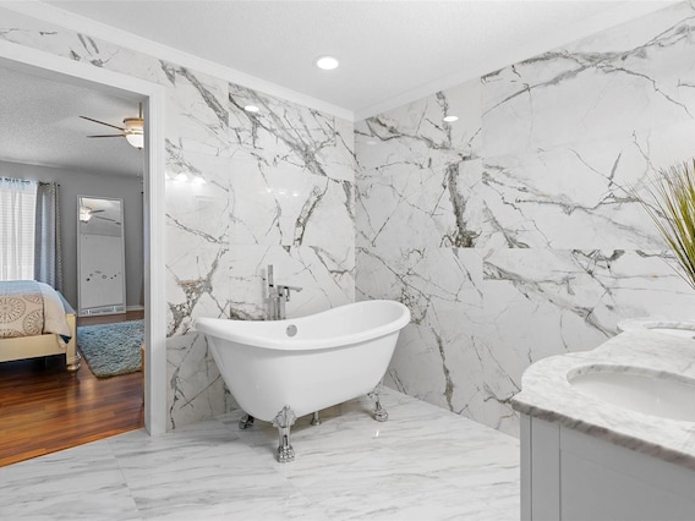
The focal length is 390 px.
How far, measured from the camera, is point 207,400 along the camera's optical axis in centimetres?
254

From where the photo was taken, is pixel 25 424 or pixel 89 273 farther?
pixel 89 273

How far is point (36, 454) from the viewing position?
2033mm

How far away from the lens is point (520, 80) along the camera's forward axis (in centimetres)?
234

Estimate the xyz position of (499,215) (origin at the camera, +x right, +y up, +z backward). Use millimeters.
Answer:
(941, 277, -2452)

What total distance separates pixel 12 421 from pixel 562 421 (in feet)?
10.4

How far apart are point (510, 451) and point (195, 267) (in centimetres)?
216

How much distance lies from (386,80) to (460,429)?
2.38m

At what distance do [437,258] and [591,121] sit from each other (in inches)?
47.0

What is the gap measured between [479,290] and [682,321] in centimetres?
103

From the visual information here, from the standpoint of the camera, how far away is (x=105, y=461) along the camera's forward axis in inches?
78.5

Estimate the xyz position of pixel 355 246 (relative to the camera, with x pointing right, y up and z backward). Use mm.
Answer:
(66, 124, -3426)

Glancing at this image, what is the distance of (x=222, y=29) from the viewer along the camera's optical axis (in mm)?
2121

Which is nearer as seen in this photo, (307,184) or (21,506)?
(21,506)

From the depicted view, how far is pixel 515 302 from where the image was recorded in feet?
7.83

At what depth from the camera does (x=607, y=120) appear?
2022mm

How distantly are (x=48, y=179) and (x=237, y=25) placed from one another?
556 centimetres

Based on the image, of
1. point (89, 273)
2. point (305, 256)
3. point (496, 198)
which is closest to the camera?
point (496, 198)

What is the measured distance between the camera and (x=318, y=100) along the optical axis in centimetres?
312

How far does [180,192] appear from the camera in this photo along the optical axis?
2.39 m

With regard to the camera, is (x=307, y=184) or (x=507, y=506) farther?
(x=307, y=184)

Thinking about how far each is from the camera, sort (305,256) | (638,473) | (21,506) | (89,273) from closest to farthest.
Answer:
1. (638,473)
2. (21,506)
3. (305,256)
4. (89,273)

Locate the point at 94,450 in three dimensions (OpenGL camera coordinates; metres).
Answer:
(-1.40, -1.05, -2.10)
